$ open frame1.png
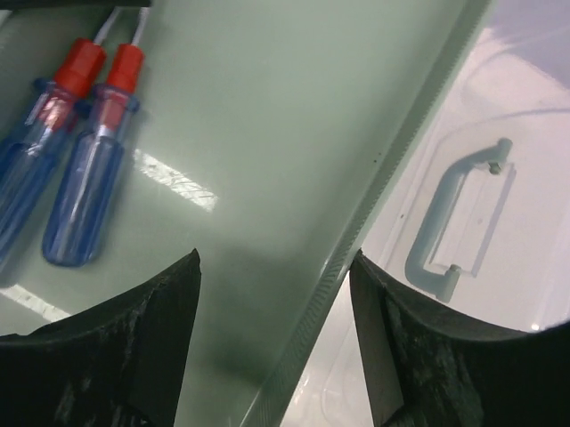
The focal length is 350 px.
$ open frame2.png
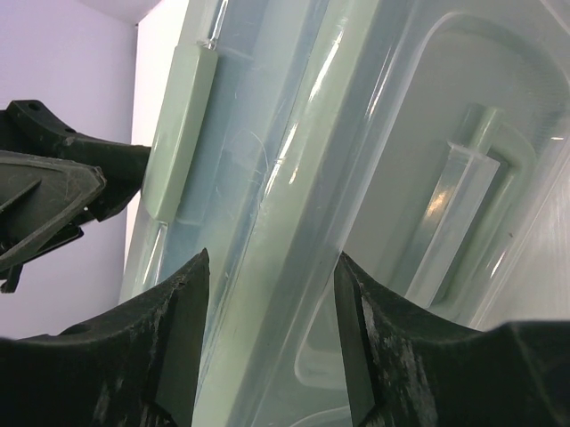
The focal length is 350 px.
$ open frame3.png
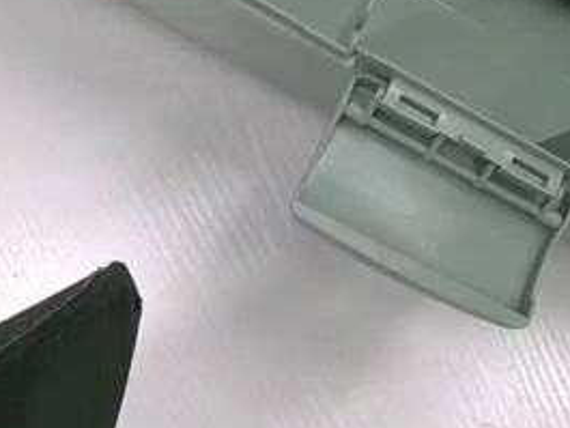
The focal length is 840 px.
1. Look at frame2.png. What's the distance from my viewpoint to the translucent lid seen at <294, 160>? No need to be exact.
12 cm
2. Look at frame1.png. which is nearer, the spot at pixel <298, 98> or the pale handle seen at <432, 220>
the spot at pixel <298, 98>
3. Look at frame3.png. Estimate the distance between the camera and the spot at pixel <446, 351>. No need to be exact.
37 cm
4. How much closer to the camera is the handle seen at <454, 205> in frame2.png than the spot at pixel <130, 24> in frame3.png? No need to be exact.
17 cm
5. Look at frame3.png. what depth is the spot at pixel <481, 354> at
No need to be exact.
37 cm
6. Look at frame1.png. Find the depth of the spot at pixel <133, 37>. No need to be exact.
16 cm
